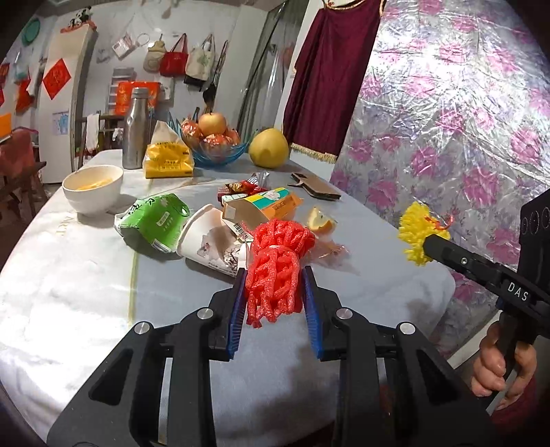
What distance separates pixel (358, 142) from the camera, in cm?
Answer:
I'd say 74.6 centimeters.
What's the depth of pixel (176, 312) in this frame, in cm?
Answer:
Maybe 17.2 centimeters.
Estimate depth: pixel (142, 178). I need it in cm.
Answer:
Roughly 40.8 centimeters from the viewpoint.
